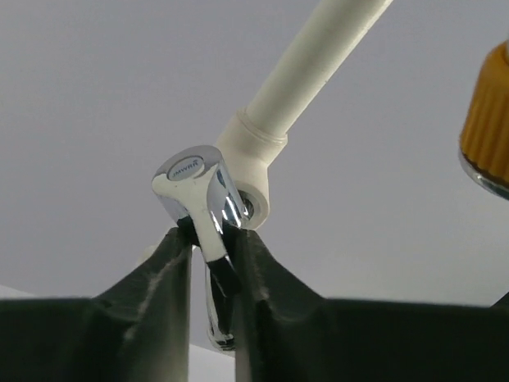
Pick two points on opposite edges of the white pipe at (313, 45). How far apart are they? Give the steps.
Actual size ≈ 2.4 cm
Edge pixels: (298, 33), (339, 66)
Size in pixels = √((339 - 298)² + (66 - 33)²) = 53 px
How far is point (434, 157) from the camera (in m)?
0.601
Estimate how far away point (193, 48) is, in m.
0.547
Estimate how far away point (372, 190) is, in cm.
62.5
